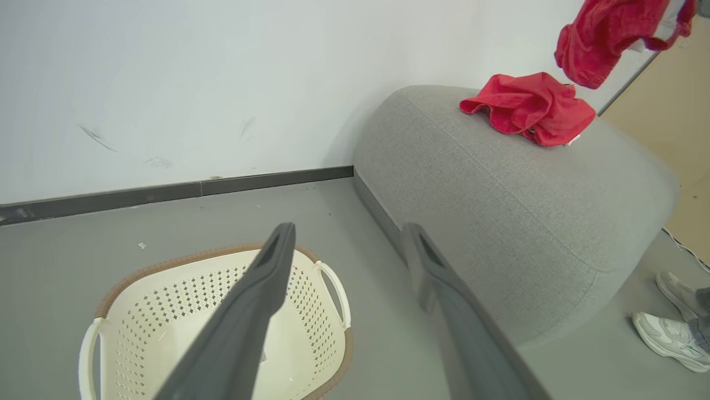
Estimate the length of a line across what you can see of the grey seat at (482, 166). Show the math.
Real size ≈ 51.6 cm
Edges: (393, 93), (623, 282)
Size in the image = √((623 - 393)² + (282 - 93)²) = 298 px
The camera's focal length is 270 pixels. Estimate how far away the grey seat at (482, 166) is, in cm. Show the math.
Distance = focal length · real size / size in the image = 270 · 51.6 / 298 = 46.8 cm
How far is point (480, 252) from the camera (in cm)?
45.0
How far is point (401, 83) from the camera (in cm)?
66.4
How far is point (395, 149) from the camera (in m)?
0.570
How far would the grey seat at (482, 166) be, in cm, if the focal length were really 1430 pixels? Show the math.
Distance = focal length · real size / size in the image = 1430 · 51.6 / 298 = 247.6 cm
